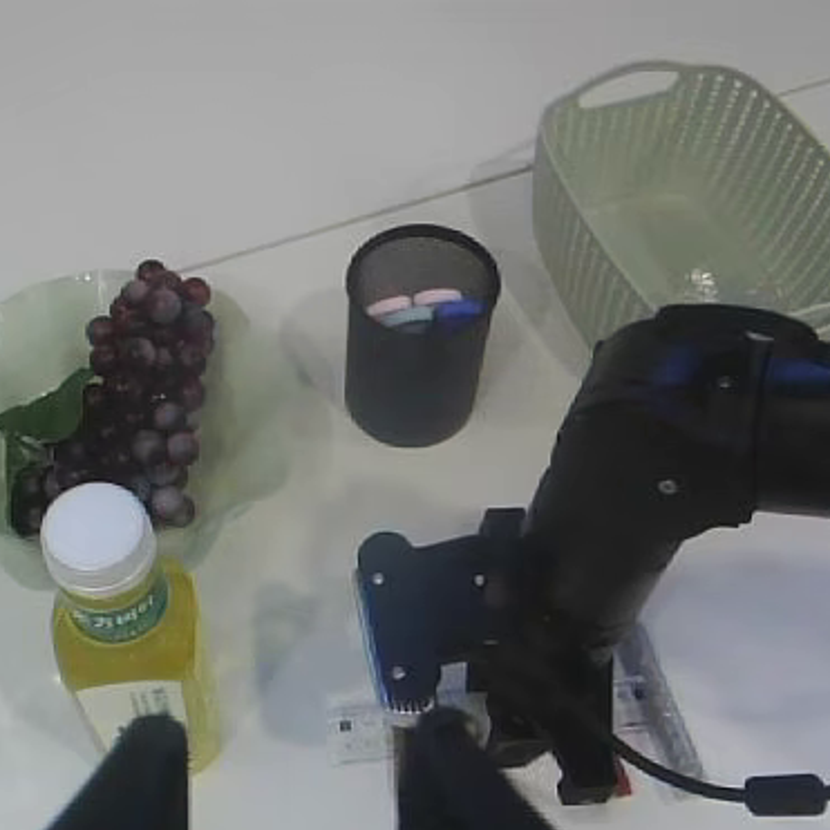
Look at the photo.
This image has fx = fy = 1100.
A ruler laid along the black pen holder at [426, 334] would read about 12.8 cm.
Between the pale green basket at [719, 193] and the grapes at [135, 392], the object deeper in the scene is the pale green basket.
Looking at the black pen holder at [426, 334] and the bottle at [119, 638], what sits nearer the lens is the bottle.
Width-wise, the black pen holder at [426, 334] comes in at 7.5 cm.
